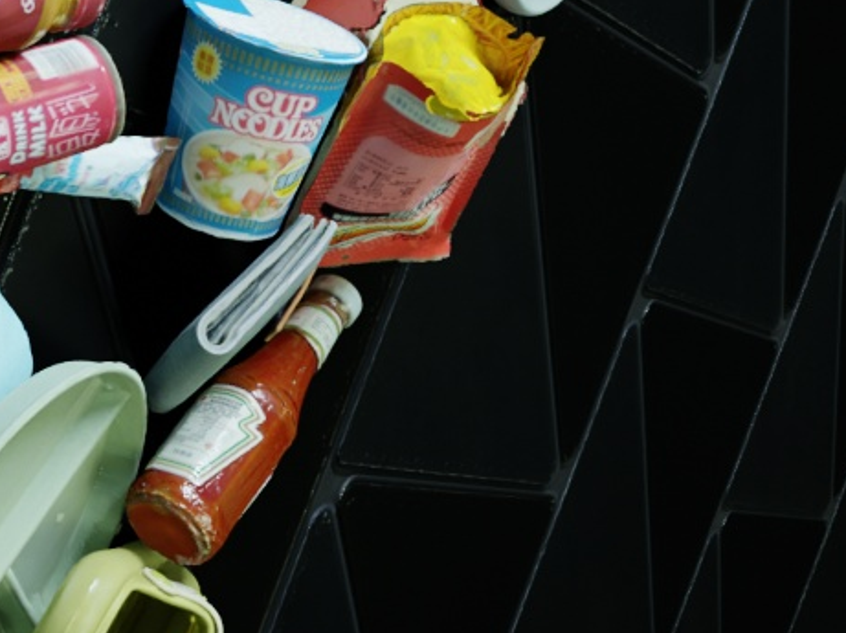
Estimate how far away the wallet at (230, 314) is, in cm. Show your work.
Edges: (148, 404), (335, 221)
Actual span ≈ 14.0 cm
Span in the image = √((335 - 148)² + (404 - 221)²) = 262 px
Focal length ≈ 1680 px
Distance from the camera = focal length · actual span / span in the image = 1680 · 14.0 / 262 = 89.8 cm
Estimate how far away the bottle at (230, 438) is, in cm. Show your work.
Edges: (347, 280), (153, 550)
Actual span ≈ 18.9 cm
Span in the image = √((347 - 153)² + (550 - 280)²) = 332 px
Distance from the camera = focal length · actual span / span in the image = 1680 · 18.9 / 332 = 95.6 cm
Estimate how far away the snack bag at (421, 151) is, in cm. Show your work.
Edges: (471, 4), (350, 265)
Actual span ≈ 16.0 cm
Span in the image = √((471 - 350)² + (265 - 4)²) = 288 px
Distance from the camera = focal length · actual span / span in the image = 1680 · 16.0 / 288 = 93.3 cm
